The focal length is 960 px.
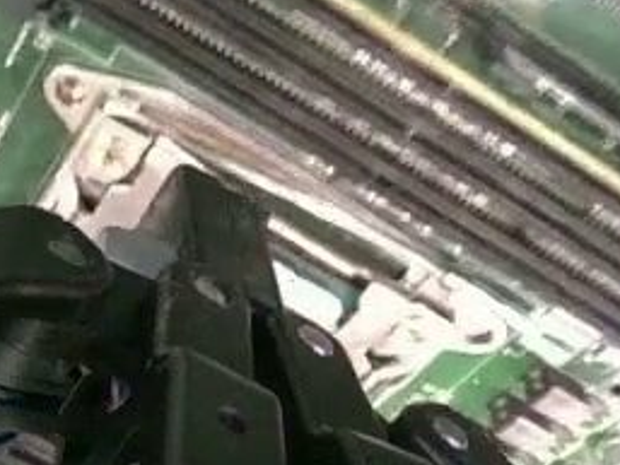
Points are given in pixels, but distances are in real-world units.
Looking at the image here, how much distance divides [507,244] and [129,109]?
7.5 centimetres

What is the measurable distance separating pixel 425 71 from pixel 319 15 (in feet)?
0.067

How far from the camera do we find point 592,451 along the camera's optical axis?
222 millimetres

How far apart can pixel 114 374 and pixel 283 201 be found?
0.077 m

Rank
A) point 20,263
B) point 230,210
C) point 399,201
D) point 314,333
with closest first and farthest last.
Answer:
point 20,263 < point 314,333 < point 230,210 < point 399,201

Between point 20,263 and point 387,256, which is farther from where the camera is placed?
point 387,256

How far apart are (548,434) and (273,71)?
99mm

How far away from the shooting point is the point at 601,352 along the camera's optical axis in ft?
0.678

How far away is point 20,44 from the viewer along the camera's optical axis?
17.1 centimetres

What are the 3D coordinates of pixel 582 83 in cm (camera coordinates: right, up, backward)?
(4.5, 2.5, -17.1)

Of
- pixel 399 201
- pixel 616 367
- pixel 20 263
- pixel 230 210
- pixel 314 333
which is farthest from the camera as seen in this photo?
pixel 616 367

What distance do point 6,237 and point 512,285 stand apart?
4.56 inches

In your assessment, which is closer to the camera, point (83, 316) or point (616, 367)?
point (83, 316)

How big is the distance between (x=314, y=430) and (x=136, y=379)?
0.070ft

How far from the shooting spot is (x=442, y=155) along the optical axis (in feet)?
0.588

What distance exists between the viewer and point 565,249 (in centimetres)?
19.0

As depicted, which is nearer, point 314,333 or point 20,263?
point 20,263

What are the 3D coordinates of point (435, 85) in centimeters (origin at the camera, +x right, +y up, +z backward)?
(2.1, 2.5, -17.1)

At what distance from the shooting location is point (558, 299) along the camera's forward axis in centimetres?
19.7

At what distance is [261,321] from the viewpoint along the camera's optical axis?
0.137 meters

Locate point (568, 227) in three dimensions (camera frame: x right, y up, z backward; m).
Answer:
(0.047, 0.001, -0.187)

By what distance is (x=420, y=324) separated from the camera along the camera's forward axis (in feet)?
0.646

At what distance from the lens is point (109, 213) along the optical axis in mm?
182
